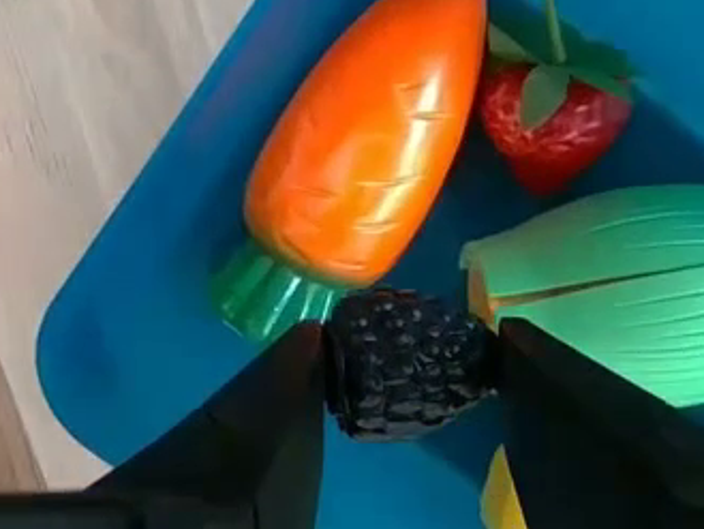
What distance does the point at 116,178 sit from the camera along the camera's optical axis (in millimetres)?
179

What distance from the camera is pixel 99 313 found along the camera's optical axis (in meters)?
0.131

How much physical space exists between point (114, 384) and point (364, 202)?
0.197 feet

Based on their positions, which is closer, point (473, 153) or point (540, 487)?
point (540, 487)

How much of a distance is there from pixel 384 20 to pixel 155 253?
0.220 feet

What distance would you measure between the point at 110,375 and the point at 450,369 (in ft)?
0.229

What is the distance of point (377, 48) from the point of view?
135 mm

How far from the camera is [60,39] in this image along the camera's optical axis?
0.172 m

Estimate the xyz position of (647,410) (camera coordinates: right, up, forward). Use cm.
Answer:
(3.1, -1.5, 7.4)

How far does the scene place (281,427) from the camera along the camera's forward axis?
0.072m

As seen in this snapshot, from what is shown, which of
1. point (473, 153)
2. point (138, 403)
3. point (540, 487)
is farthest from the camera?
point (473, 153)

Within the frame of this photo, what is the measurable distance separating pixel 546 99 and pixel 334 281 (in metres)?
0.057

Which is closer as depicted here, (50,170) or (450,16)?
(450,16)

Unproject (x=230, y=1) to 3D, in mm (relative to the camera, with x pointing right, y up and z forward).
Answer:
(-30, 64, 167)

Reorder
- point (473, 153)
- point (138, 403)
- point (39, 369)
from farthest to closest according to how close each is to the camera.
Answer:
1. point (473, 153)
2. point (138, 403)
3. point (39, 369)

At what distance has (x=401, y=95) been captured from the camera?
135 mm

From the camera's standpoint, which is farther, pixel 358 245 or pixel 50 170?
pixel 50 170

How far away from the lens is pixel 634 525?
64 mm

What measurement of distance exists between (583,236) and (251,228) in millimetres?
67

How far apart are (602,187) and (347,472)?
0.330 feet

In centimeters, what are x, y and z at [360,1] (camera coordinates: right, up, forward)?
(0.2, 6.1, 15.9)

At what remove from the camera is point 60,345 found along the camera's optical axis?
0.120 metres

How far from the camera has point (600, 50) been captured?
0.508ft
